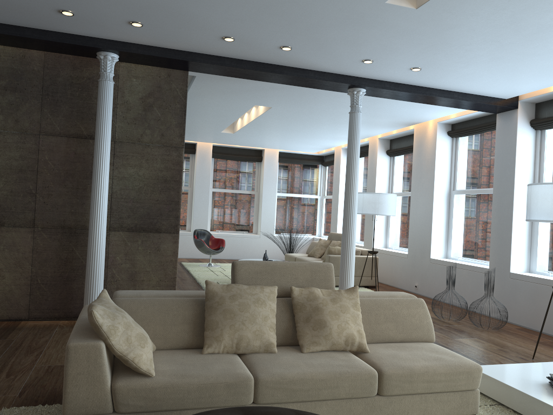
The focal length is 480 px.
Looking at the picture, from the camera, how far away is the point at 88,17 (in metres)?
4.39

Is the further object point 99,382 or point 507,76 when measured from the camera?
point 507,76

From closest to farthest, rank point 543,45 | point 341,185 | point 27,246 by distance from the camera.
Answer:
point 543,45 → point 27,246 → point 341,185

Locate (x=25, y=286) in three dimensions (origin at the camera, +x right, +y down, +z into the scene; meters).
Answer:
(-2.68, 0.84, 5.12)

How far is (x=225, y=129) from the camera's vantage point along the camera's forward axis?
10546 mm

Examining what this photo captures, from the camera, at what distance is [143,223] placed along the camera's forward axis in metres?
5.48

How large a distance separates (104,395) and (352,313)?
1.70 m

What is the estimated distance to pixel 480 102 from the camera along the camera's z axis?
248 inches

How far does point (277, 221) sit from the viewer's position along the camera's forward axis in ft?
43.9

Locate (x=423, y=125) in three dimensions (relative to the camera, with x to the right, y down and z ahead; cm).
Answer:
(263, -148, 860)

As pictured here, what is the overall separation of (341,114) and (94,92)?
408 cm

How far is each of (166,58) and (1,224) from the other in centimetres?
247

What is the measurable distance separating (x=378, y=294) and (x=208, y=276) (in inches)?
224

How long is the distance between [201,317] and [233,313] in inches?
9.5

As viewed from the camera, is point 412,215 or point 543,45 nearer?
point 543,45

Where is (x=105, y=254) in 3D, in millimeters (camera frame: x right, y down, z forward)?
(-1918, 529, 5357)

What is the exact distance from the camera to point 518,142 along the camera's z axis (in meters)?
6.50

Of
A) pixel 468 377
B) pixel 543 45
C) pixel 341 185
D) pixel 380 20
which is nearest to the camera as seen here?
pixel 468 377

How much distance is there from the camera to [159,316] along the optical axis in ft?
10.2

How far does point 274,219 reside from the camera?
42.7 ft

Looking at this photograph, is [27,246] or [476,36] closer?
[476,36]

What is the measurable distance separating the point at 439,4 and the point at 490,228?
4.54 meters

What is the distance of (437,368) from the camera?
10.1 feet
